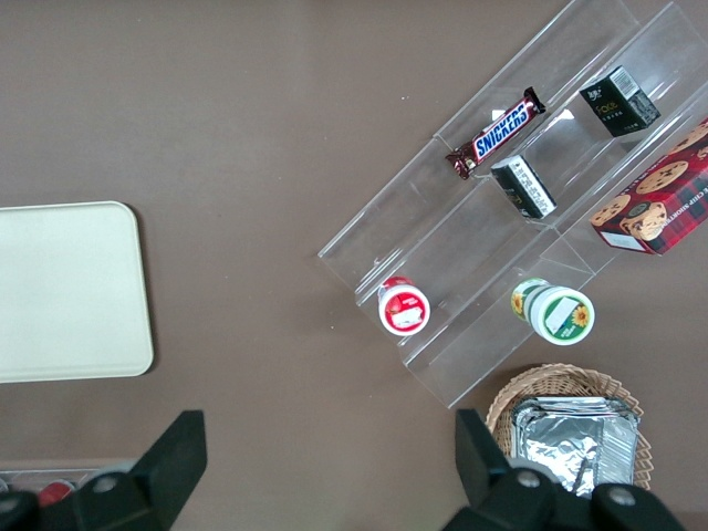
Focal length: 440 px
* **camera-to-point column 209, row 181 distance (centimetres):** 61.1
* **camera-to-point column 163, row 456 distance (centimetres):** 11.3
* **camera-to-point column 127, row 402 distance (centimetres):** 66.1
